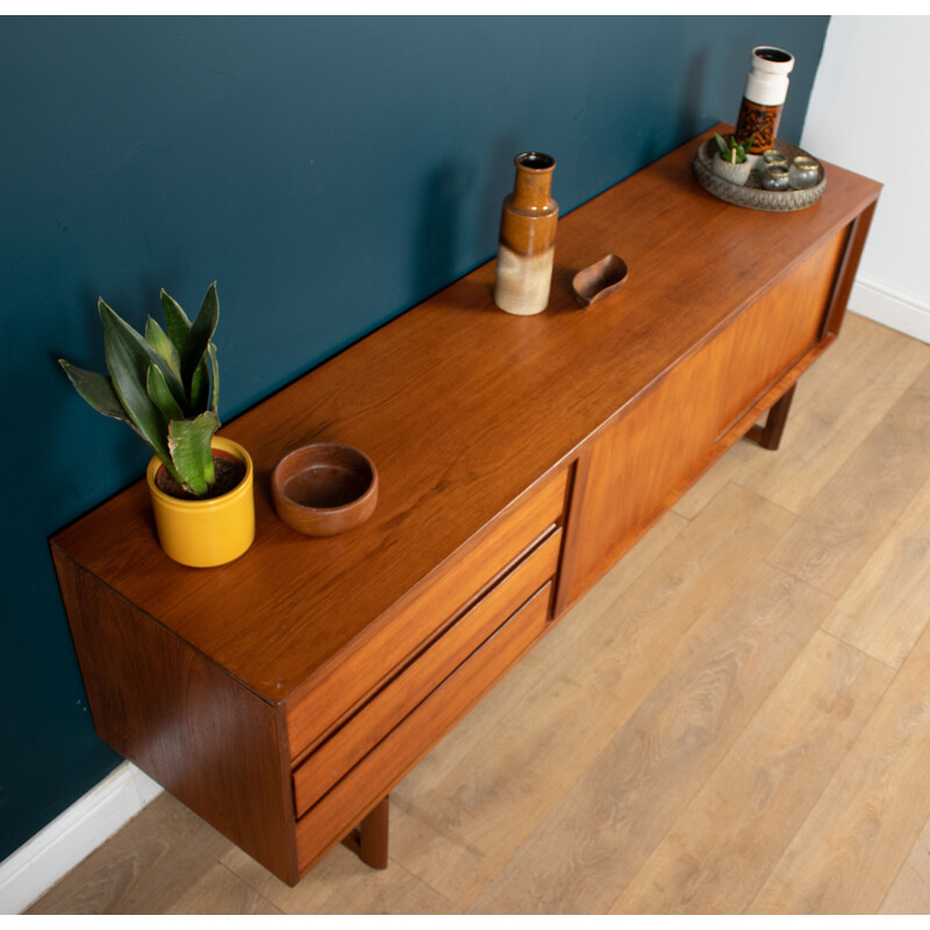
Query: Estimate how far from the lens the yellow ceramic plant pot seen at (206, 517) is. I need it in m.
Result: 2.27 m
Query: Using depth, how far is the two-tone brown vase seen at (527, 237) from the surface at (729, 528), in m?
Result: 0.97 m
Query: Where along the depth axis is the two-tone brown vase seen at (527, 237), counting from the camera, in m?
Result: 2.69 m
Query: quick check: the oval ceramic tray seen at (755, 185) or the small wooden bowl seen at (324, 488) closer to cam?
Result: the small wooden bowl
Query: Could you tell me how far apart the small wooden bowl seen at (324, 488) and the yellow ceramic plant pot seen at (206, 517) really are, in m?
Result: 0.23 m
